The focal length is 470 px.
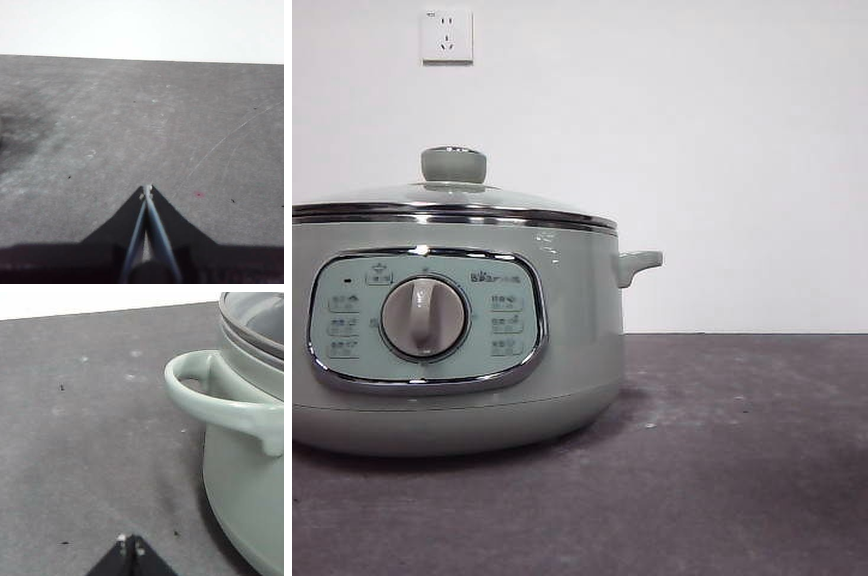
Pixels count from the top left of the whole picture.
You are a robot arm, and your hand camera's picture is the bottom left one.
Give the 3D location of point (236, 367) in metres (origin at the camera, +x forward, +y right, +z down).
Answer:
(0.227, 0.045, -0.032)

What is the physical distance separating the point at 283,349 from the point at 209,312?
52.9 cm

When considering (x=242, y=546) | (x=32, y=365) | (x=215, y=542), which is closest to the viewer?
(x=242, y=546)

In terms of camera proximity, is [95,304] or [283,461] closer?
[283,461]

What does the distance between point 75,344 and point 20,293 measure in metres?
0.176

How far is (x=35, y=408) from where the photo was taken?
47.4 centimetres

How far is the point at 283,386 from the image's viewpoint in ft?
0.647

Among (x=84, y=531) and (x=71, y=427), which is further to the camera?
(x=71, y=427)

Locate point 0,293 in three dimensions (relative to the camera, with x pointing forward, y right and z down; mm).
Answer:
(729, -216, -214)

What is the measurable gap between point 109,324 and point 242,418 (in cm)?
52.3

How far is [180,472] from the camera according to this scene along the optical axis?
1.207ft

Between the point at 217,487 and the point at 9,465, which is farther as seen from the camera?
the point at 9,465

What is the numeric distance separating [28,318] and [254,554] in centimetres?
60.0

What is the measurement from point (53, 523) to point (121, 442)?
0.111 metres

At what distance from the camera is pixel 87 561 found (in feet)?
0.959

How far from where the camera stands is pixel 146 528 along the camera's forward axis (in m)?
0.315

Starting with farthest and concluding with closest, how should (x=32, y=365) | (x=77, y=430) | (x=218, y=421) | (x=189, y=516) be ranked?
(x=32, y=365) → (x=77, y=430) → (x=189, y=516) → (x=218, y=421)

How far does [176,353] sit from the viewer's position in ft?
1.903

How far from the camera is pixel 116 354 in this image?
0.587 m

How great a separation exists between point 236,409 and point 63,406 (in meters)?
0.304

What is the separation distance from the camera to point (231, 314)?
0.241 metres

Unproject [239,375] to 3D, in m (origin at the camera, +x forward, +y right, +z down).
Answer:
(0.224, 0.046, -0.027)

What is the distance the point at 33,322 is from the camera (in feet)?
2.351
